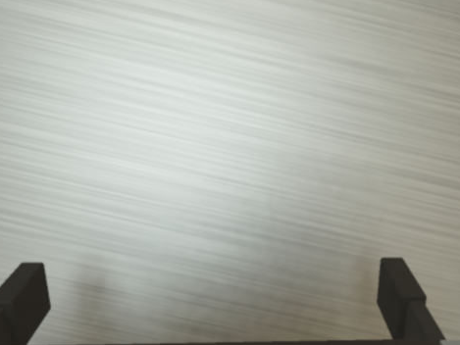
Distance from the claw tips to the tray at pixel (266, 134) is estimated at 2.3in.
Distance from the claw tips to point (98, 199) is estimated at 2.3in.
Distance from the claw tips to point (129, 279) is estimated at 1.8in.
